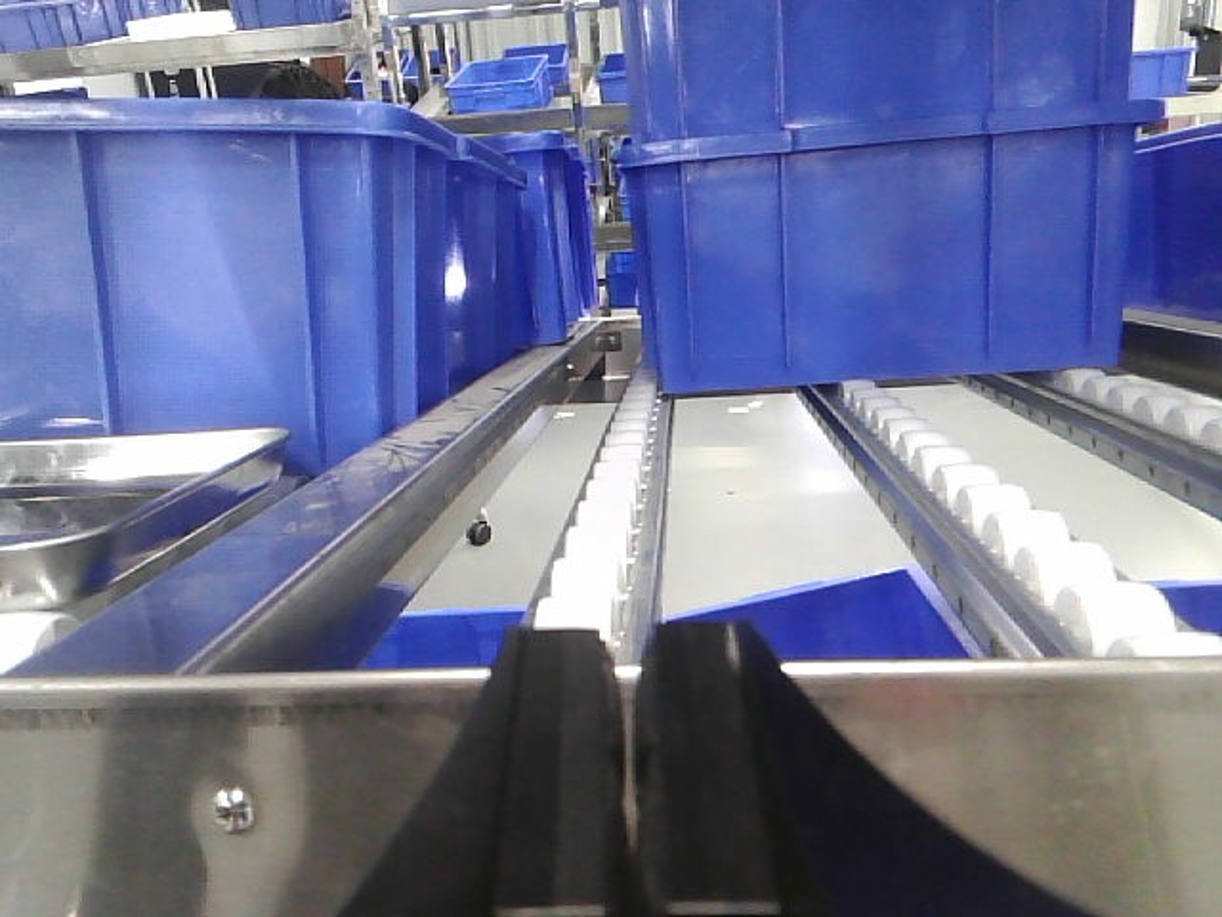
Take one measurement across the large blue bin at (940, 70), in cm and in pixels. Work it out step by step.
Actual size ≈ 32.7 cm
Edge pixels: (629, 70), (1129, 70)
Size in pixels = 1129 - 629 = 500 px
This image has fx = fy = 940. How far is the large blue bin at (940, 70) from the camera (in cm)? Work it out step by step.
Depth = focal length * actual size / size in pixels = 940 * 32.7 / 500 = 61.5 cm
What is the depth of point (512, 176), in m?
0.848
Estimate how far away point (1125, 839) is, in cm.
16.6
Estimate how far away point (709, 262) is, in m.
0.669
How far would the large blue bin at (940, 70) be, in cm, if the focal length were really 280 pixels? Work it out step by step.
Depth = focal length * actual size / size in pixels = 280 * 32.7 / 500 = 18.3 cm
